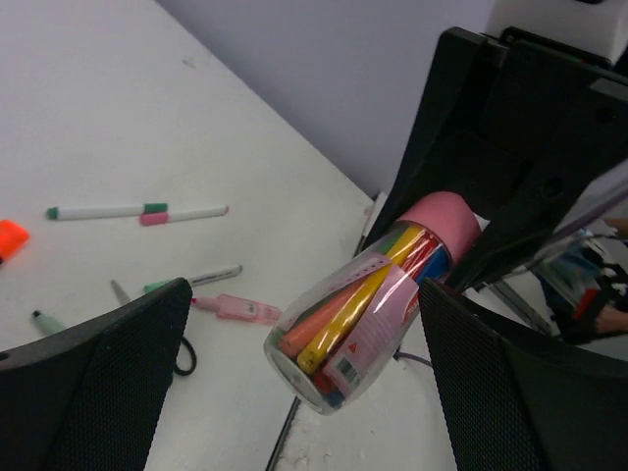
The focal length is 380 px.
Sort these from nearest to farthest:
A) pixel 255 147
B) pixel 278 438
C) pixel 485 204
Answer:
pixel 485 204
pixel 278 438
pixel 255 147

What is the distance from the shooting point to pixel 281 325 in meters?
0.16

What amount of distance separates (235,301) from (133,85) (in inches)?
14.39

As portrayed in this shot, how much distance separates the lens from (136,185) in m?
0.45

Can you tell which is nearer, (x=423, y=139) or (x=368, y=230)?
(x=423, y=139)

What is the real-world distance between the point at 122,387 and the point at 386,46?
2.449 feet

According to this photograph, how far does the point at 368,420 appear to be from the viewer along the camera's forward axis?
45.7 centimetres

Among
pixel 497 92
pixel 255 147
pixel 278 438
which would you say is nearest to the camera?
pixel 497 92

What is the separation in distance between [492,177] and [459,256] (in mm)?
55

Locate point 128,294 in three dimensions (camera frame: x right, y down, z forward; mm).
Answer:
(-187, 55, 370)

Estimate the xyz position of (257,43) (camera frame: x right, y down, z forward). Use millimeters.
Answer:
(-127, -395, 770)

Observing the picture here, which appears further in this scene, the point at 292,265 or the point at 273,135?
the point at 273,135

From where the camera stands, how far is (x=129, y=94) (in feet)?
1.77

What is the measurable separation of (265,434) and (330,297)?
0.916 feet

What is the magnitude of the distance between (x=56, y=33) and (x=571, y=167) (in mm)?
641

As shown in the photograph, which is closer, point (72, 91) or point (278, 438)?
point (278, 438)

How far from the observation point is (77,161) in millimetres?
422

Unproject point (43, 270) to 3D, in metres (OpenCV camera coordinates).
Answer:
(-0.245, 0.028, 0.336)

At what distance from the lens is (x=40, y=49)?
48.5 centimetres

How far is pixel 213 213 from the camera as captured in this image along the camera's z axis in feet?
1.64

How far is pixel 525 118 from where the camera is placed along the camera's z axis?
179mm

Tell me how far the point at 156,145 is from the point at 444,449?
56.2cm

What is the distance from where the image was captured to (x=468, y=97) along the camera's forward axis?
0.625 feet
